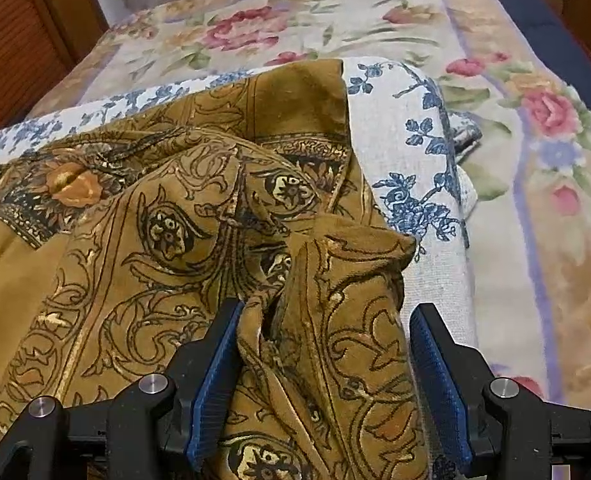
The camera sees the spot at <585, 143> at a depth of 480 mm.
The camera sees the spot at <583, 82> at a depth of 569 mm.
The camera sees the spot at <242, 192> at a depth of 125 mm.
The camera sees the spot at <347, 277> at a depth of 98 mm.
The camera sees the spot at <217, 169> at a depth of 127 mm.
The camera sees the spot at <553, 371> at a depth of 321 mm.
